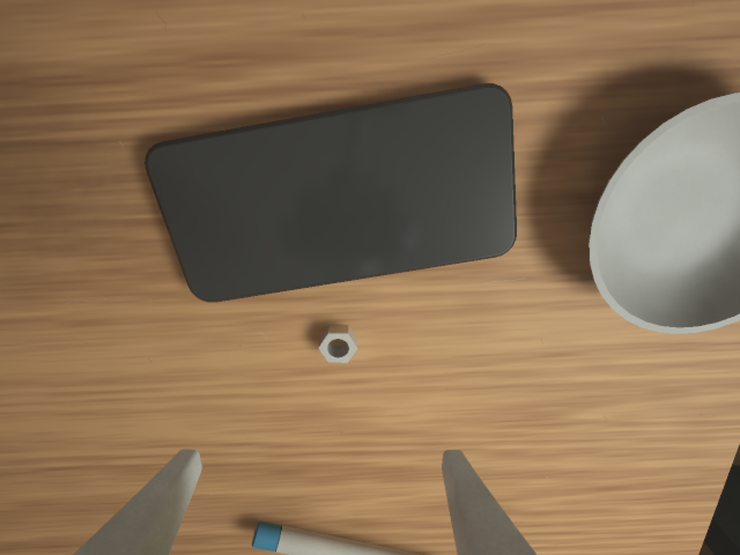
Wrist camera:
[request] I want to know how far the phone at [340, 193] is from the camera. Reply in plain English.
[reply] The camera sees the phone at [340, 193] at a depth of 175 mm.
[request] How much distance separates the camera from point [431, 350]? Reply in plain English.
[reply] Measured from the camera, point [431, 350] is 214 mm away.
[request] Estimate the distance that separates point [121, 67] and point [569, 23]. Reply in plain English.
[reply] The Euclidean distance from point [121, 67] to point [569, 23] measures 170 mm.
[request] Between the bowl at [674, 224] and the nut at [334, 352], what's the distance? Reply in plain English.
[reply] In the real scene, the bowl at [674, 224] and the nut at [334, 352] are separated by 163 mm, point to point.
[request] Depth of the bowl at [674, 224] from the viewer? Reply in plain English.
[reply] The bowl at [674, 224] is at a depth of 187 mm.
[request] How far does the camera sit from the nut at [334, 352]? Reply in plain English.
[reply] The distance from the camera to the nut at [334, 352] is 209 mm.
[request] I'm trying to figure out if point [541, 200] or point [569, 23] is closer to the camera. Which? Reply in plain English.
[reply] Comparing point [541, 200] and point [569, 23], the smaller distance from the camera belongs to point [569, 23].
